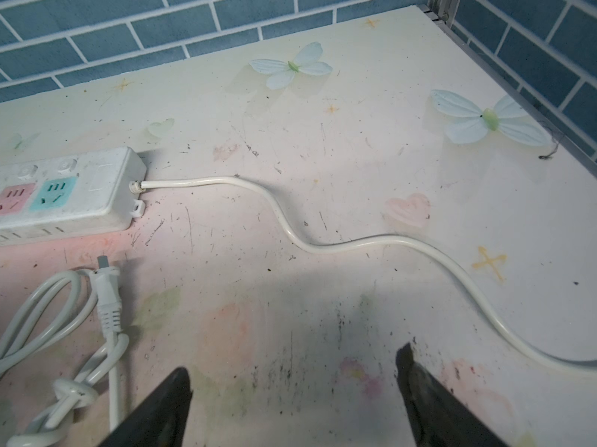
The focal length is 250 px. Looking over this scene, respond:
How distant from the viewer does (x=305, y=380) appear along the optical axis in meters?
0.159

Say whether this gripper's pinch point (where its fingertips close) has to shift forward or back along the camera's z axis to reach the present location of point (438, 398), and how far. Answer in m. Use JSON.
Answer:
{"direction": "back", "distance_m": 0.020}

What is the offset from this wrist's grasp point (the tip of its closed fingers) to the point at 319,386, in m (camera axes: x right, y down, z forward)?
(0.015, 0.043, 0.063)

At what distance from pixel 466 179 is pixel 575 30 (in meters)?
0.220

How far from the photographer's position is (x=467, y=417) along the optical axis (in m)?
0.066

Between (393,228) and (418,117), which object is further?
(418,117)

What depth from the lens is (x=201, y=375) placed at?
0.544 feet

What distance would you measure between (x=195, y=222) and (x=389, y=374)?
19.3cm

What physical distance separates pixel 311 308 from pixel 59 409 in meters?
0.167

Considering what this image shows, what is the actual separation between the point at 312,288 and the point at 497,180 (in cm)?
18.6

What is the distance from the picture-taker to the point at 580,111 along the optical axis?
290mm

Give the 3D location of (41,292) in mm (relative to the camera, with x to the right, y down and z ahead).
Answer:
(-219, 55, 205)

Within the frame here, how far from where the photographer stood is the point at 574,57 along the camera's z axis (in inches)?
11.37

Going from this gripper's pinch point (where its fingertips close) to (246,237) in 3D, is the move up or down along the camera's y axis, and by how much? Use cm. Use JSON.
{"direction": "up", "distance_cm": 4.2}

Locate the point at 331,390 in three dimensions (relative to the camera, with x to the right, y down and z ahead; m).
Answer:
(0.021, 0.098, 0.155)

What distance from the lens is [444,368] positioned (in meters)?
0.156

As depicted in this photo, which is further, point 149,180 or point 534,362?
point 149,180

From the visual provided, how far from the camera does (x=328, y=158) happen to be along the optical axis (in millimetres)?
259

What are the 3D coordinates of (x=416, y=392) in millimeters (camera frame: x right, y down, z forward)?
(40, 53, 84)

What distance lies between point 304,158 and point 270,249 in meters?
0.102

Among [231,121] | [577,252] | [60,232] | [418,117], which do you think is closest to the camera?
[577,252]

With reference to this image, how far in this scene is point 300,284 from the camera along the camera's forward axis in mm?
192

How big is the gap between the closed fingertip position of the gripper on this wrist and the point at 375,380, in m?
0.089

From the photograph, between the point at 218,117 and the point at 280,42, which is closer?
the point at 218,117

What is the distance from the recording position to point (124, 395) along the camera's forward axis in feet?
0.537

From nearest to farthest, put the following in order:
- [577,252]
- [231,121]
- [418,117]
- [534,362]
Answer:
1. [534,362]
2. [577,252]
3. [418,117]
4. [231,121]

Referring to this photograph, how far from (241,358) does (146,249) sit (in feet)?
0.426
